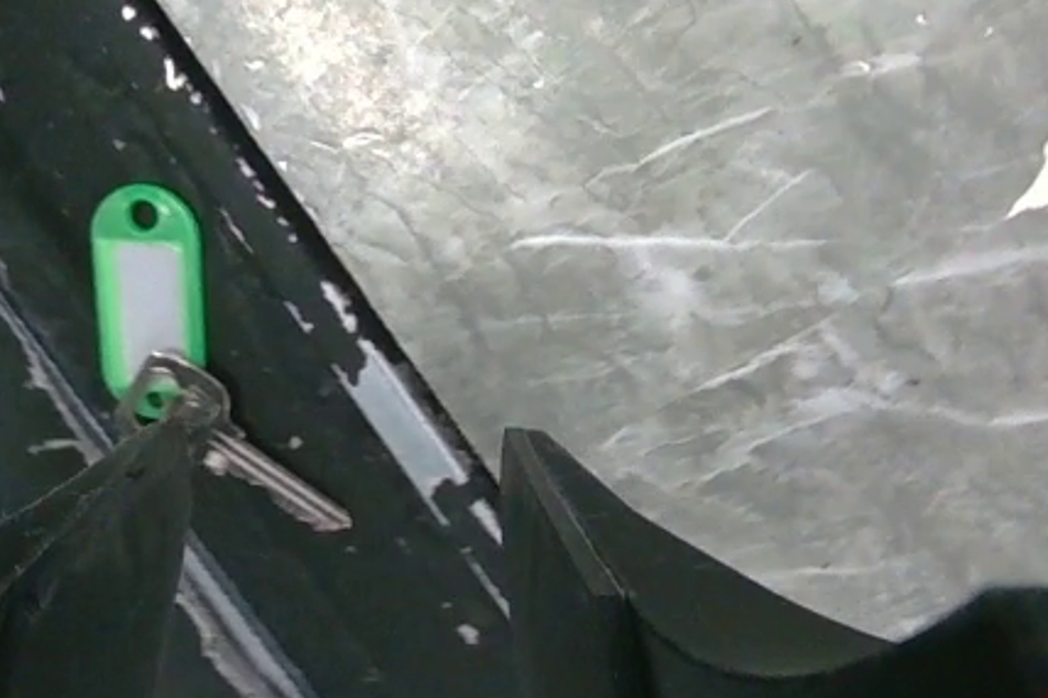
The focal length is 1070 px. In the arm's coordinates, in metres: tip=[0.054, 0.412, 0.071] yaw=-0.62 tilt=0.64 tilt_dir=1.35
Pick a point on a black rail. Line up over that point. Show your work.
Black rail: at (42, 128)
Where the gripper would land: (446, 329)
Offset right in the picture ≈ -0.081 m
Offset up in the picture ≈ 0.037 m
Picture right, in the arm's axes = (cos(yaw), sin(yaw)) = (cos(-0.62), sin(-0.62)) = (0.814, -0.581)
Picture up, in the arm's axes = (-sin(yaw), cos(yaw)) = (0.581, 0.814)
Move = offset right × picture right + offset up × picture up = -0.081 × (0.814, -0.581) + 0.037 × (0.581, 0.814) = (-0.044, 0.077) m
Goal = tip + move = (0.054, 0.412) + (-0.044, 0.077) = (0.010, 0.489) m
Distance to move = √((-0.044)² + 0.077²) = 0.089 m
Already lined up (within 0.02 m)? 0.089 ≥ 0.02, so no
